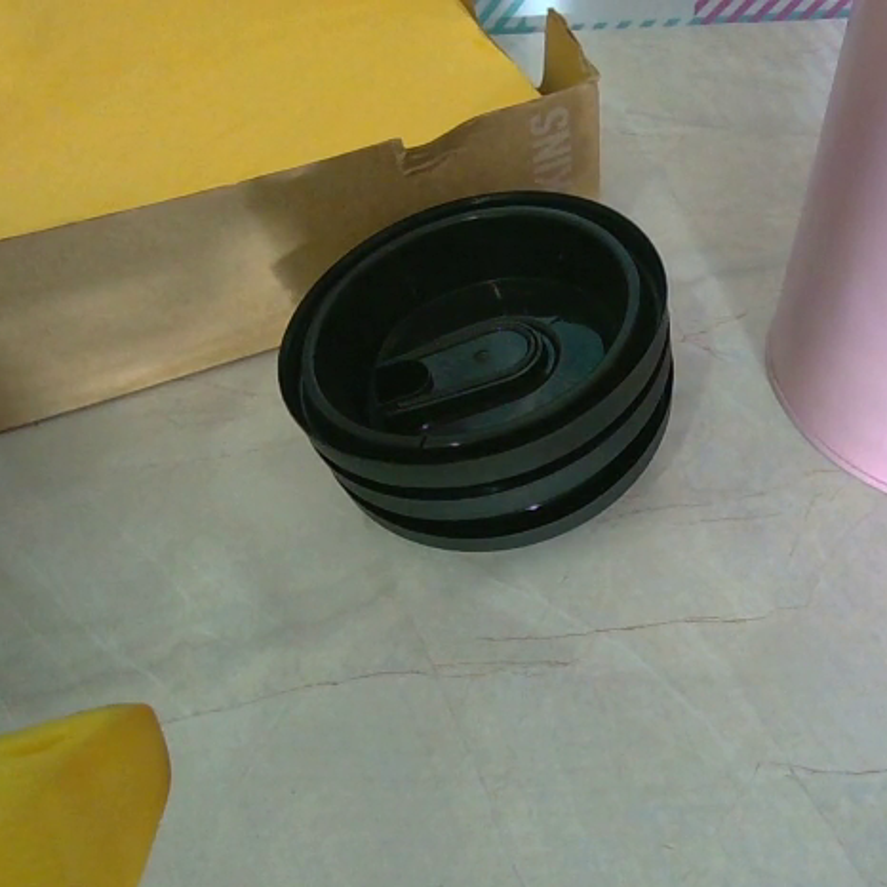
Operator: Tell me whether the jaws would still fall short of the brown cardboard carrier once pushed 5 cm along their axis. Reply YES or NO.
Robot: YES
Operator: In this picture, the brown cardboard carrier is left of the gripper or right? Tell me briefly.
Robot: Hmm, left.
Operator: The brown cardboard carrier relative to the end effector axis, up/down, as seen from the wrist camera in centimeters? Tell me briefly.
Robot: 1.8 cm up.
